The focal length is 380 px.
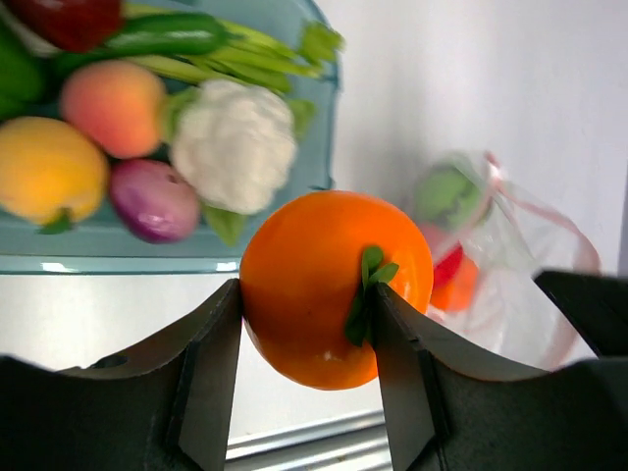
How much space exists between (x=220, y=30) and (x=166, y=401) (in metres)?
0.33

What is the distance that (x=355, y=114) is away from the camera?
44.1cm

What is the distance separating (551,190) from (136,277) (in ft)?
1.95

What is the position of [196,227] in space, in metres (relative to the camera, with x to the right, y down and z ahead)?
(-0.106, -0.011, 0.343)

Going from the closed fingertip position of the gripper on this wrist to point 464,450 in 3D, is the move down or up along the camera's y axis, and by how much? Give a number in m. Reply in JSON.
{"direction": "down", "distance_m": 0.017}

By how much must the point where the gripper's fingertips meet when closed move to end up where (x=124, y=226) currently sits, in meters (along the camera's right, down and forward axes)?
(-0.152, -0.030, 0.157)

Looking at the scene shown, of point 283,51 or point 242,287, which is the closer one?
point 242,287

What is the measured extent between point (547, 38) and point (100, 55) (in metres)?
0.59

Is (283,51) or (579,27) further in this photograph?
(579,27)

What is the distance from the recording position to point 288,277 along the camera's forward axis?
0.13 meters

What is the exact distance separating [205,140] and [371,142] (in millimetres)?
216

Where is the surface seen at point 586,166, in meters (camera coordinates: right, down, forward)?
(0.443, -0.119, 0.618)

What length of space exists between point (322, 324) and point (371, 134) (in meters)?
0.36

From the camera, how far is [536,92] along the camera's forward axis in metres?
0.56

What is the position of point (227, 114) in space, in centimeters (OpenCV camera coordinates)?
(-7.1, -10.0, 30.6)

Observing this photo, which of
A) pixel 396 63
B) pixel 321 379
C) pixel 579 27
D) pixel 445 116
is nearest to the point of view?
pixel 321 379

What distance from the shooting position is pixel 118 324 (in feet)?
1.20

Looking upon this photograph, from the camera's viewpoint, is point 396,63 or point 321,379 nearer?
point 321,379

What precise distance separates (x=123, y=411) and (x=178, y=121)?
293 mm

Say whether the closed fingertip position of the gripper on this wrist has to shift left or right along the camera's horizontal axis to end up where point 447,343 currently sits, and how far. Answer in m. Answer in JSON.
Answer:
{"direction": "right", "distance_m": 0.032}

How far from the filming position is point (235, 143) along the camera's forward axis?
1.002 feet

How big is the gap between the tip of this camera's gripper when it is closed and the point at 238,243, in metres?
0.21

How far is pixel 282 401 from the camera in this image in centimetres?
44.3

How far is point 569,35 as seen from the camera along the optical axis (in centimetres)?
57.0

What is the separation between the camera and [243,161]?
31.1 centimetres

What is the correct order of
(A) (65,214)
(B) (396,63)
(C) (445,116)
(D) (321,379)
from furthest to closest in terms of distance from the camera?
(C) (445,116), (B) (396,63), (A) (65,214), (D) (321,379)

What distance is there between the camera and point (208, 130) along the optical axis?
306mm
